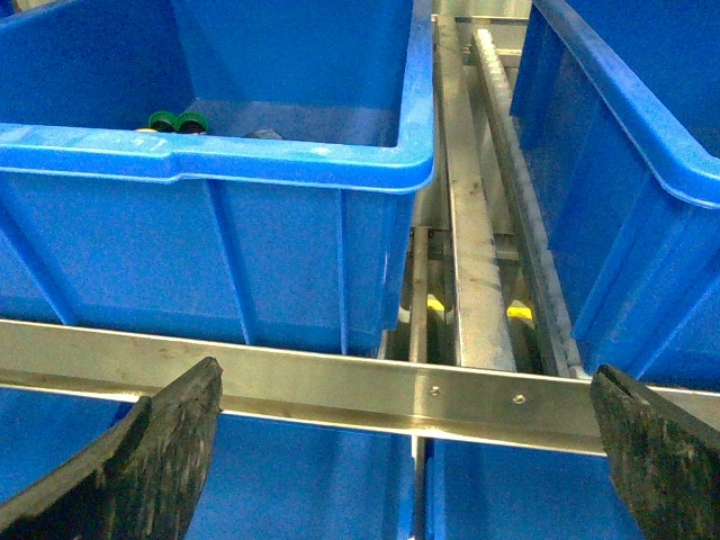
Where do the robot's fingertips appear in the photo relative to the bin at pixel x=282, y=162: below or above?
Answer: In the photo, the robot's fingertips are below the bin at pixel x=282, y=162.
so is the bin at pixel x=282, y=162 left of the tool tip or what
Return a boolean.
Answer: true
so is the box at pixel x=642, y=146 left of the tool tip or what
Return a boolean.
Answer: false
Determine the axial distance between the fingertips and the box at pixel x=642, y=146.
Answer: 15.0 centimetres.
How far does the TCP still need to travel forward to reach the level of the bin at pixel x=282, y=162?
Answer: Still 12.1 centimetres.
